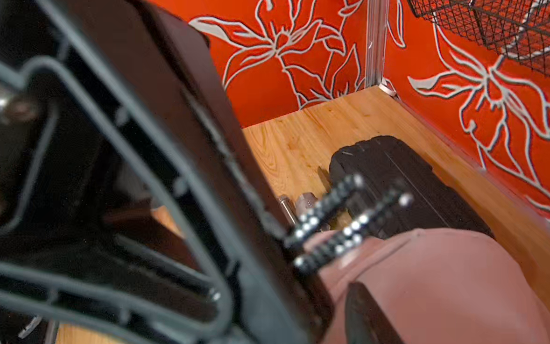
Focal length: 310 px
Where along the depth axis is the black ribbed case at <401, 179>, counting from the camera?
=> 48.5 centimeters or so.
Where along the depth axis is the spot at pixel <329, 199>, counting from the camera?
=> 5.4 centimeters or so.
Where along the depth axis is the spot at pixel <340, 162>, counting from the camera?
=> 52.8 centimeters or so.
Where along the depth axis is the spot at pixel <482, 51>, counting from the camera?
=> 49.8 centimeters or so.
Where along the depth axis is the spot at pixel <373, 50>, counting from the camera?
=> 76.4 centimeters or so.
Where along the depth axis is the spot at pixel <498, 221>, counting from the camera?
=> 49.0 centimeters or so.
